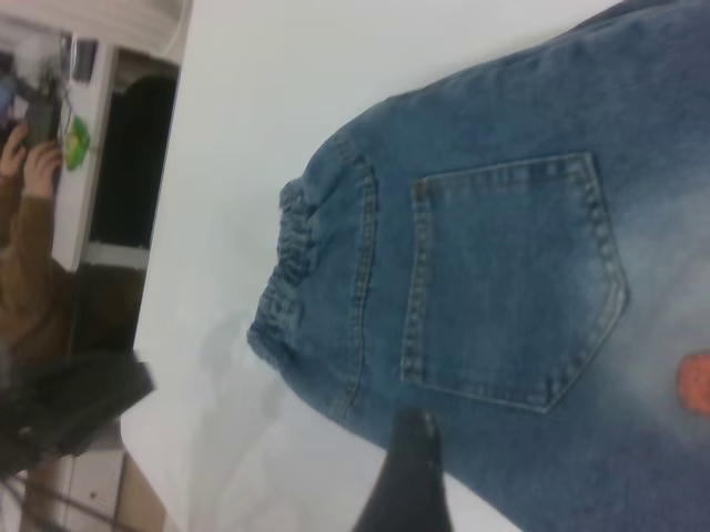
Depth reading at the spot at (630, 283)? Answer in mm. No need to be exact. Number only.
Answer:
270
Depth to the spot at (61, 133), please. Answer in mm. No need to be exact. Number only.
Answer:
1782
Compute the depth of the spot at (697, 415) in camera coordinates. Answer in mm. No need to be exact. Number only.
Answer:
247
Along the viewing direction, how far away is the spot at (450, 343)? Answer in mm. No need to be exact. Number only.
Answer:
353
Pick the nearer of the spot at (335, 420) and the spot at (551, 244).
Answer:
spot at (551, 244)
